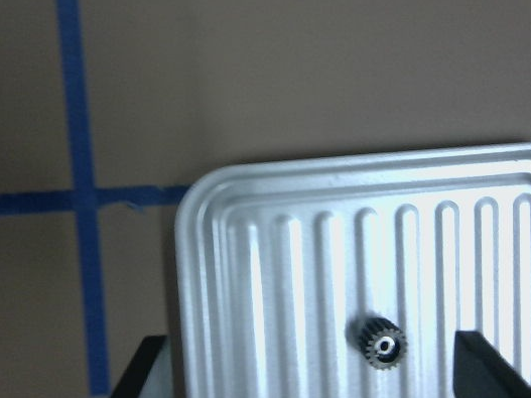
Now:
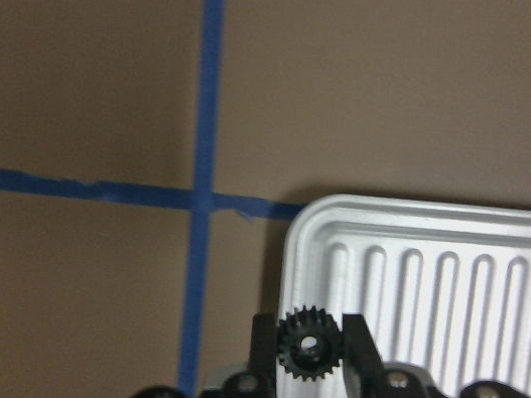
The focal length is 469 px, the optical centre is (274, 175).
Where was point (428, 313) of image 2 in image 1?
[355, 277]
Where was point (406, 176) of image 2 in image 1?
[303, 135]
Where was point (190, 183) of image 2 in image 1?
[70, 183]
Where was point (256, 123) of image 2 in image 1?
[125, 105]
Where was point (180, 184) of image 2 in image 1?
[59, 186]
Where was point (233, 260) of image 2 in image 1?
[131, 255]
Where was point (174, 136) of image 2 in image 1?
[40, 135]
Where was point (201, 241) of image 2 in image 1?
[92, 241]
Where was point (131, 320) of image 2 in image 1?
[38, 334]
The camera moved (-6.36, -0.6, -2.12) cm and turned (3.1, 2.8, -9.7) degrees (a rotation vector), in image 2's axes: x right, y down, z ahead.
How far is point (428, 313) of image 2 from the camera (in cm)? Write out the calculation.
Same point in image 1: (355, 277)
Lens distortion: small
Corrected for the turn = (355, 277) rotated by (-3.1, -2.8, 9.7) degrees = (312, 313)
Parallax in x = 312 − 428 = -116 px
Pixels from centre = 312 − 274 = 38 px
Depth = (focal length × move right − pixels from centre × move ahead) ÷ parallax = (469 × (-6.36) − 38 × (-2.12)) ÷ (-116) = (-2982.84 − (-80.56)) ÷ (-116) = -2902.28 ÷ (-116) = 25.0 cm
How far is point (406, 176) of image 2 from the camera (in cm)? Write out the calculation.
Same point in image 1: (303, 135)
Lens distortion: small
Corrected for the turn = (303, 135) rotated by (-3.1, -2.8, 9.7) degrees = (284, 164)
Parallax in x = 284 − 406 = -122 px
Pixels from centre = 284 − 274 = 10 px
Depth = (focal length × move right − pixels from centre × move ahead) ÷ parallax = (469 × (-6.36) − 10 × (-2.12)) ÷ (-122) = (-2982.84 − (-21.2)) ÷ (-122) = -2961.64 ÷ (-122) = 24.3 cm
